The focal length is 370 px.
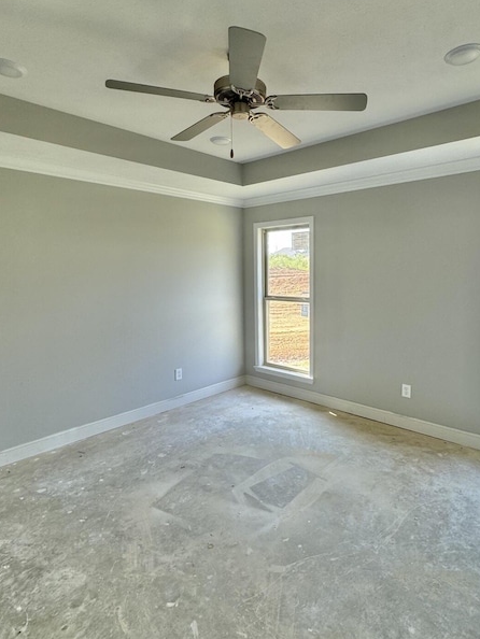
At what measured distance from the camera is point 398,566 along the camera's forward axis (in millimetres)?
1951

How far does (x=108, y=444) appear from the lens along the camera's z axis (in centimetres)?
347

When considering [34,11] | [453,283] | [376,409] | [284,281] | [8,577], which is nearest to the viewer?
[34,11]

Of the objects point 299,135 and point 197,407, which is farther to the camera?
point 197,407

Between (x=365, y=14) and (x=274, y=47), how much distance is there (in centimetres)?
48

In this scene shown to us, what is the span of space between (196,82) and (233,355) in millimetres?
3301

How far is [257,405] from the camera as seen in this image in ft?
14.1

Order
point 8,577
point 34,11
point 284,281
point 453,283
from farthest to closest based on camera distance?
point 284,281, point 453,283, point 8,577, point 34,11

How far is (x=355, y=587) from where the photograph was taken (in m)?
1.84

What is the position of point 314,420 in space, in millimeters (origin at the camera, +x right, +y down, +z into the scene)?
(781, 1010, 3814)

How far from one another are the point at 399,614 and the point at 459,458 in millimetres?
1654

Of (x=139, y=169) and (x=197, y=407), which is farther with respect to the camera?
(x=197, y=407)

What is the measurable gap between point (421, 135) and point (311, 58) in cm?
117

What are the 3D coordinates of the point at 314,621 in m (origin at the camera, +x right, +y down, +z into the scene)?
(0.34, 1.31, 1.69)

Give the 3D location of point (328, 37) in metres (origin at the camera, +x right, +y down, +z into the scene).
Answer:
(0.45, -1.42, 1.76)

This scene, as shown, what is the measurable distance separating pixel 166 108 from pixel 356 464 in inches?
119

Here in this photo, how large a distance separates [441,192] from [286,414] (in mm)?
2612

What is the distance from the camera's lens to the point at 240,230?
190 inches

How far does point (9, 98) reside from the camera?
2.50 meters

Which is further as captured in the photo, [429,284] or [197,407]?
[197,407]

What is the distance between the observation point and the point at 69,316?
3466 millimetres

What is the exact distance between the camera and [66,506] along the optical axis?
103 inches

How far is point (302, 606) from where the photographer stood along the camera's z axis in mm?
1768
